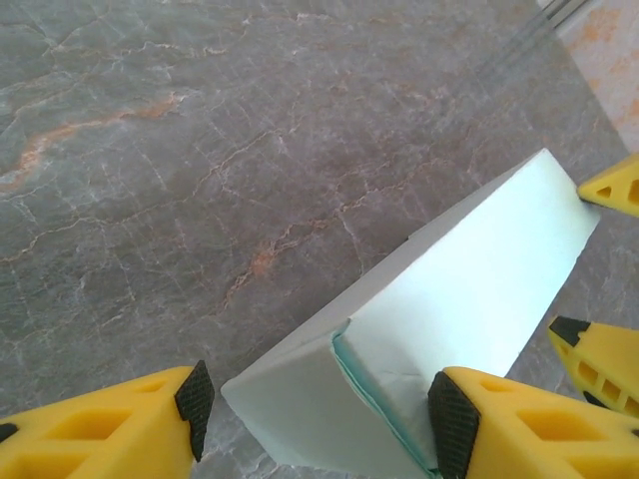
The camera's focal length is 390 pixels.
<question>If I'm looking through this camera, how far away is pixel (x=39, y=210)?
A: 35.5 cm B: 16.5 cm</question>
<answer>B</answer>
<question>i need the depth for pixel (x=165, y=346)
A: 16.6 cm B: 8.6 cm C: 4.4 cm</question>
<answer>A</answer>
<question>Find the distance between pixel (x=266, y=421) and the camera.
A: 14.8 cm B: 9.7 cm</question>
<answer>A</answer>
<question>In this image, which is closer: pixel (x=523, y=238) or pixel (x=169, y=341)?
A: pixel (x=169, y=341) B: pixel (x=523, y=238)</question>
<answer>B</answer>
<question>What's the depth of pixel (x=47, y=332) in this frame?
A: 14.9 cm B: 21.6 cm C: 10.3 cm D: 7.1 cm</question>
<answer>A</answer>
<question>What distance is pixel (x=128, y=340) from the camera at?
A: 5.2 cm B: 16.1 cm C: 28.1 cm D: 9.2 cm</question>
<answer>B</answer>
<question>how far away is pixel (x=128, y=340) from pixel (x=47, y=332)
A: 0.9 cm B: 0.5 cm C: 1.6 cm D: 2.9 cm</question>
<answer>D</answer>
